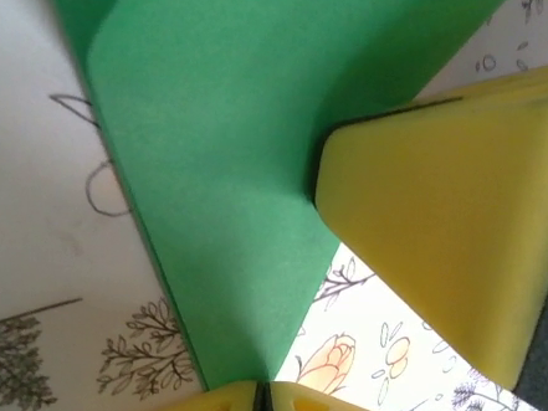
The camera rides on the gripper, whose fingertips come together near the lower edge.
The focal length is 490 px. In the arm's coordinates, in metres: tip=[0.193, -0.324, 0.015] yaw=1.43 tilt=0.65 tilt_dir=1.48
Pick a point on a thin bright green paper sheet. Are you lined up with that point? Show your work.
Thin bright green paper sheet: at (226, 41)
Where the gripper would land if lowered vertically: (258, 397)
Gap right in the picture ≈ -0.005 m
Gap up in the picture ≈ 0.066 m
Picture right, in the arm's axes = (cos(yaw), sin(yaw)) = (cos(1.43), sin(1.43)) = (0.140, 0.990)
Picture up, in the arm's axes = (-sin(yaw), cos(yaw)) = (-0.990, 0.140)
Move = gap right * picture right + gap up * picture up = -0.005 * (0.140, 0.990) + 0.066 * (-0.990, 0.140) = (-0.066, 0.004) m
Target = tip + move = (0.193, -0.324) + (-0.066, 0.004) = (0.127, -0.320) m
Length of the move = sqrt((-0.066)^2 + 0.004^2) = 0.066 m
Lined up (within 0.02 m)? 0.066 >= 0.02, so no
